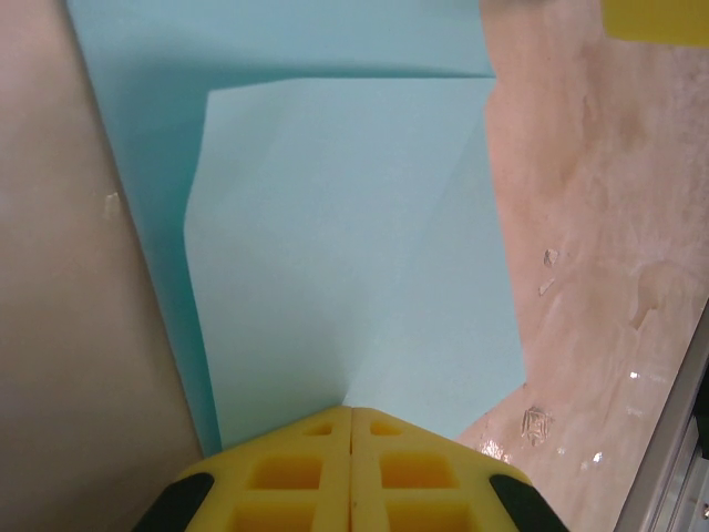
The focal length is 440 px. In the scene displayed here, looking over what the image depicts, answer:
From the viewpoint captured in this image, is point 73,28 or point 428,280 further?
point 428,280

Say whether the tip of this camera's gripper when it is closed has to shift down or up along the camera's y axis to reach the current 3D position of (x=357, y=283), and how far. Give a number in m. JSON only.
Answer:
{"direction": "up", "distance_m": 0.031}

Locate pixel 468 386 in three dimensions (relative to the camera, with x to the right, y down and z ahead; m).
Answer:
(0.034, 0.033, 0.123)

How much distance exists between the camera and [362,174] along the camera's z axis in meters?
0.093

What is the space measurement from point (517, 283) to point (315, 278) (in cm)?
7.7

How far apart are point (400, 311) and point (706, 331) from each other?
0.903ft

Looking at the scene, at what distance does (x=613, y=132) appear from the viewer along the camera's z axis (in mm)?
174

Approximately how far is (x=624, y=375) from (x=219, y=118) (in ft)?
0.679

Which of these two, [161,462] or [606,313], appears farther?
[606,313]

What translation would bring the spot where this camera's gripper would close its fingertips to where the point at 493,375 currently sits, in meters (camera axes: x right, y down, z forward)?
(0.043, -0.003, 0.037)

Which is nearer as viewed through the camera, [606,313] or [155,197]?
[155,197]

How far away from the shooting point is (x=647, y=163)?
0.199m

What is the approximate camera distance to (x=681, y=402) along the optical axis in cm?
25.6

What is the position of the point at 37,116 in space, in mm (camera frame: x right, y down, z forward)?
(-42, -21, 59)

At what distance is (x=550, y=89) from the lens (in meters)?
0.141

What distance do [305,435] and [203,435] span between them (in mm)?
18

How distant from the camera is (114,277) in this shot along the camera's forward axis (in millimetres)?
66

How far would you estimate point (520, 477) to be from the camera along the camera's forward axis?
64 millimetres

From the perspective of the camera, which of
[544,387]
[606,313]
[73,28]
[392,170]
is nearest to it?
[73,28]

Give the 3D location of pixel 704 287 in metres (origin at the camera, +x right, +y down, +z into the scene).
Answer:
(0.225, 0.011, 0.272)

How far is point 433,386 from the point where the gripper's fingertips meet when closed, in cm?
2.9

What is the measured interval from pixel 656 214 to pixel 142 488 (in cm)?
24.0

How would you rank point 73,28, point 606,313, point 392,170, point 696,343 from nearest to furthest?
point 73,28
point 392,170
point 606,313
point 696,343

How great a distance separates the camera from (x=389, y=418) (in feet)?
0.275

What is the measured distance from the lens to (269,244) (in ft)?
0.263

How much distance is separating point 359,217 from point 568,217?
0.098 m

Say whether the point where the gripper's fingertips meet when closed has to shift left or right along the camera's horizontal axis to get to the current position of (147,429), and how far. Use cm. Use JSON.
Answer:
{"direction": "left", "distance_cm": 3.3}
